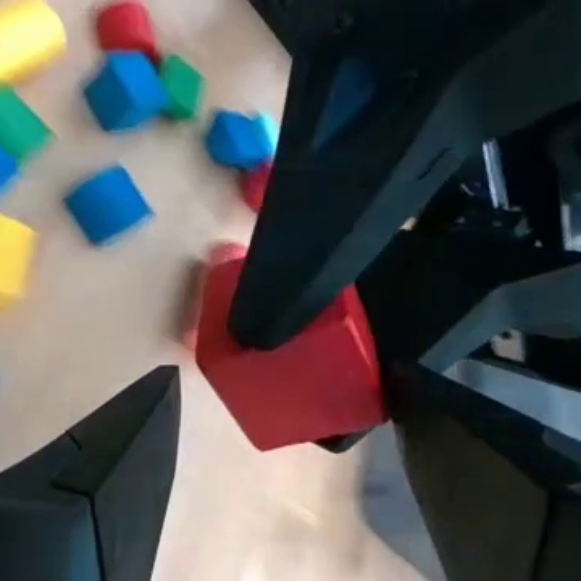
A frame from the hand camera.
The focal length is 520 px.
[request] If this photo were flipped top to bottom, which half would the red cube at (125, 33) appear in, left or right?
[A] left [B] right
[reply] [A] left
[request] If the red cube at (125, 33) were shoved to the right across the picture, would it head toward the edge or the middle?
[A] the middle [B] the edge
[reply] [A] the middle
